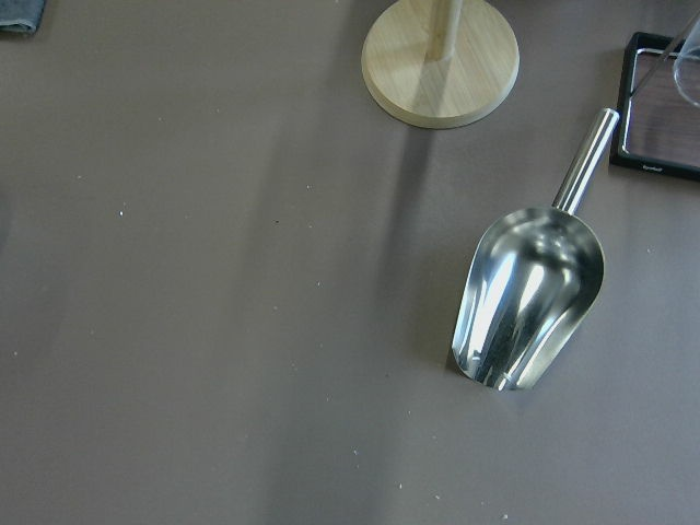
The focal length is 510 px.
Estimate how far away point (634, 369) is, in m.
0.402
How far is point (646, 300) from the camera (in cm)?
41.6
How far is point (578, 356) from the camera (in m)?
0.409
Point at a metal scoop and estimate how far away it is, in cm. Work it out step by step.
Location: (536, 272)
Edge pixels: (481, 382), (616, 112)
Size in pixels = √((616 − 481)² + (382 − 112)²) = 302 px
Physical size ≈ 24.0 cm
Depth = focal length × physical size / size in pixels = 510 × 24.0 / 302 = 40.5 cm
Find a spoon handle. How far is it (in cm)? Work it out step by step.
Location: (580, 174)
Edge pixels: (562, 210), (610, 110)
Size in pixels = √((610 − 562)² + (210 − 110)²) = 111 px
Physical size ≈ 9.1 cm
Depth = focal length × physical size / size in pixels = 510 × 9.1 / 111 = 41.8 cm
